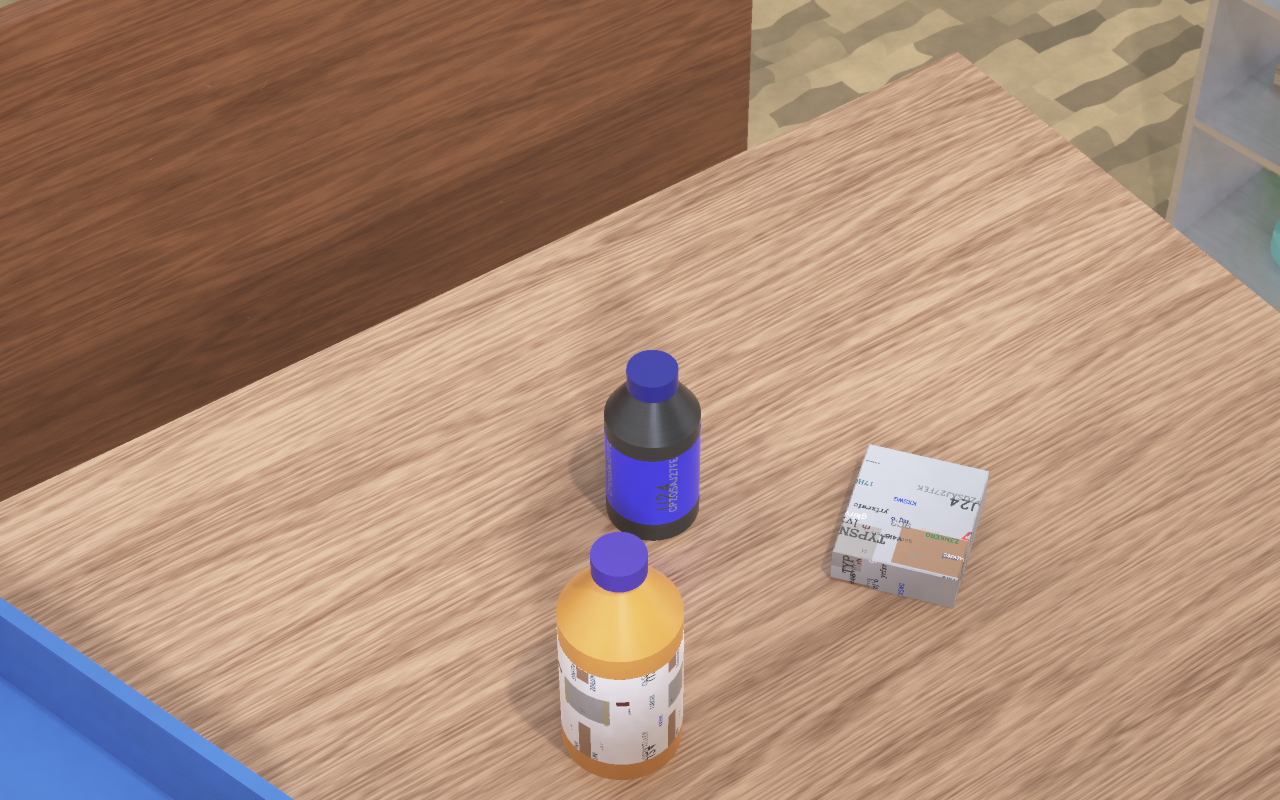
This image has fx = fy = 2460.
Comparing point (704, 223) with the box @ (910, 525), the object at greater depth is point (704, 223).
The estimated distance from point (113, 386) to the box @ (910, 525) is 0.71 meters.
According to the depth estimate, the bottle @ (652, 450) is 1.42 meters from the camera.
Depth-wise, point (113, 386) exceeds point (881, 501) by 0.41 meters.
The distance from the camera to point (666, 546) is 1.47 meters.
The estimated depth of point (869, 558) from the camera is 1.43 meters.
